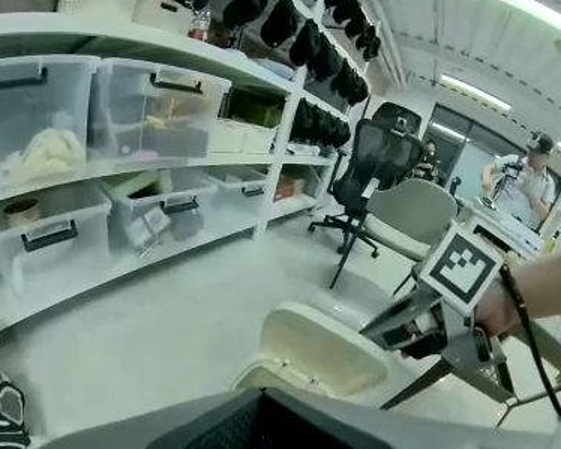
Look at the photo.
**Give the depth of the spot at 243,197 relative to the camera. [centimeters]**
Depth: 126.4 cm.

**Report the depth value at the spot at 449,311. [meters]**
Around 0.199 m.

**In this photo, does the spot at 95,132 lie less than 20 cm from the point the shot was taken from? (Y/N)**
N.

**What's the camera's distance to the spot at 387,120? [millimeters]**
1438 mm from the camera.

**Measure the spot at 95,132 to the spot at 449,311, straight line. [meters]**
About 0.882 m, straight-line.

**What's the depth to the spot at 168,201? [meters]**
About 0.807 m from the camera.

